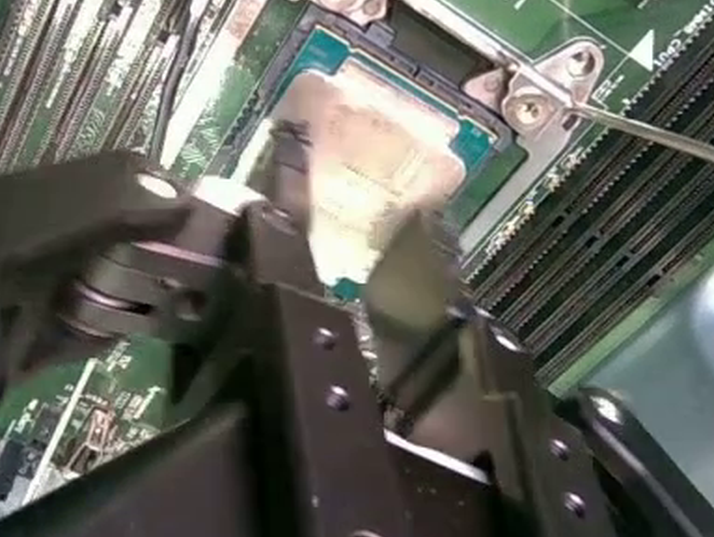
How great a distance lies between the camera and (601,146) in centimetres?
16.5

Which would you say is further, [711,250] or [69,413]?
[69,413]

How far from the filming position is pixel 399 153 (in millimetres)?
156

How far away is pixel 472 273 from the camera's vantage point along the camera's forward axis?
0.599 feet

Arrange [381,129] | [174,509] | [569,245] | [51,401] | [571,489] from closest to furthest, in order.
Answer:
[174,509] → [571,489] → [381,129] → [569,245] → [51,401]

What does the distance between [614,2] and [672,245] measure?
0.06 metres

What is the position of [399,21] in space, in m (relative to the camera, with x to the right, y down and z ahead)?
(0.008, -0.048, 0.146)

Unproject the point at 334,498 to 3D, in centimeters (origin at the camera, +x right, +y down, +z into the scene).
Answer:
(-0.2, 2.1, 6.6)

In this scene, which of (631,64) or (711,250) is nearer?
(631,64)

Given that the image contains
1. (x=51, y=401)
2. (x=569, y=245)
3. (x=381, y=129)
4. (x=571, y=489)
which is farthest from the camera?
(x=51, y=401)

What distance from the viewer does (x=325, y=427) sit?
0.07 meters

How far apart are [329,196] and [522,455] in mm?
83

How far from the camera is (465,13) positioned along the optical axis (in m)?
0.15

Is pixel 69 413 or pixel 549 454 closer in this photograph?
pixel 549 454

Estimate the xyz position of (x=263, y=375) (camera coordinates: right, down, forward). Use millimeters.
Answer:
(-10, 12, 82)

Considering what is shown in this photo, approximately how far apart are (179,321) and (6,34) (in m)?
0.08

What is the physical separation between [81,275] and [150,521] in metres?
0.04

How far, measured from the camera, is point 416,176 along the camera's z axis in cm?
16.0

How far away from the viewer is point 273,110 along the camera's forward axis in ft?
0.49

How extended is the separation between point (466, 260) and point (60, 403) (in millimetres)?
121

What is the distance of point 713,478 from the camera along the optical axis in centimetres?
16.3

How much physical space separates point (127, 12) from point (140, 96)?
0.02m

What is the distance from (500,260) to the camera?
18.1cm
